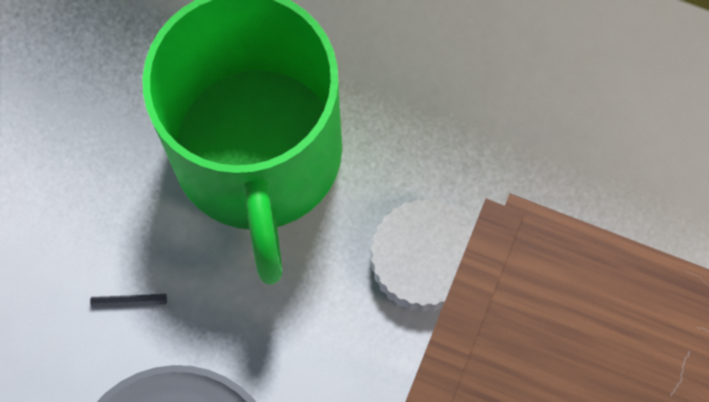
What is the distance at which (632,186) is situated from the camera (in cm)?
66.2

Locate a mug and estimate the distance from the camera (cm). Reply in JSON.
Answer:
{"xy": [247, 114], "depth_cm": 67.0}

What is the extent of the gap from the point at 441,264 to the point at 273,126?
10.4cm

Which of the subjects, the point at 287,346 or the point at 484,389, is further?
the point at 287,346

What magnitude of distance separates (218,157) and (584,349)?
35.6cm

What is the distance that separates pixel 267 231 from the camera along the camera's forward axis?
0.58 m

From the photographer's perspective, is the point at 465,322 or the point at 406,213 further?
the point at 406,213

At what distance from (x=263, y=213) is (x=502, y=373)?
26.0 cm

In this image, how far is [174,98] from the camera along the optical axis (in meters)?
0.64

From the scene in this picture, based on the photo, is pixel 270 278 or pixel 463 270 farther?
pixel 270 278

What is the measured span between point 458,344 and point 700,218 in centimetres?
35.3

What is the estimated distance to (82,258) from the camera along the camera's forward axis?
656mm

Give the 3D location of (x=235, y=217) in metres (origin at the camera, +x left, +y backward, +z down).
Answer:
(0.054, -0.640, 0.007)

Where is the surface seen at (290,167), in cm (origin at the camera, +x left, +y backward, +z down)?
(2.6, -58.4, -1.4)

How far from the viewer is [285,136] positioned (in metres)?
0.67

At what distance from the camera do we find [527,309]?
0.34m

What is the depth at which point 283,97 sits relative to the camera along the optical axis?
0.67 m

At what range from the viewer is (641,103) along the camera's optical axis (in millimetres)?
673
